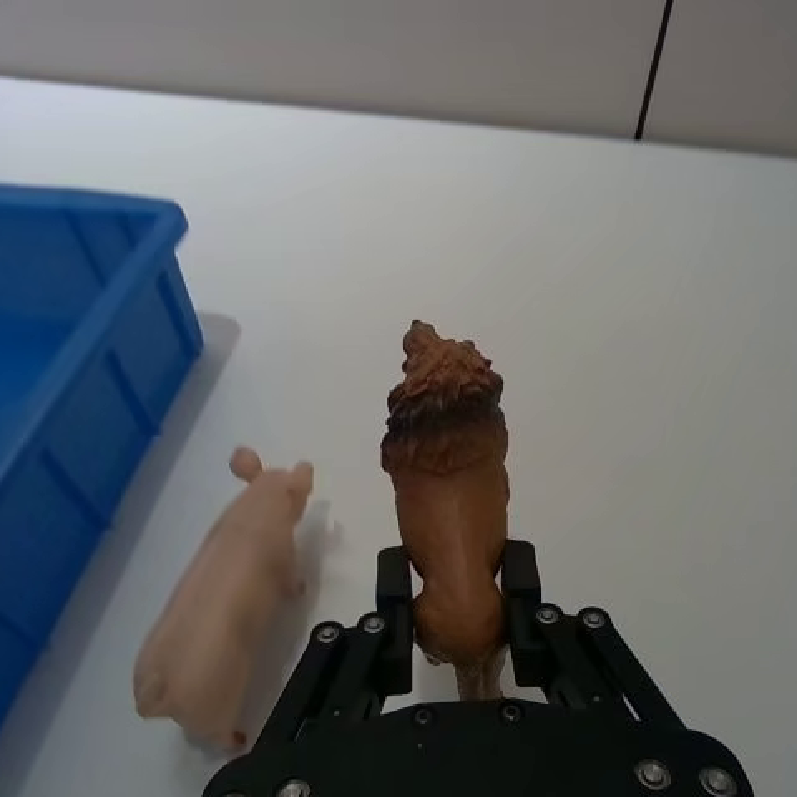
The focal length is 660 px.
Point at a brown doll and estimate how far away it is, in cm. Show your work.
Location: (444, 474)
Edge pixels: (444, 337), (444, 661)
Span in the image = 661 − 337 = 324 px
Real span ≈ 8.0 cm
Distance from the camera = focal length × real span ÷ span in the image = 660 × 8.0 ÷ 324 = 16.3 cm
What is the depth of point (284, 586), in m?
0.207
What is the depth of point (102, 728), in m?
0.204
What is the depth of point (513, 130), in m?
0.460
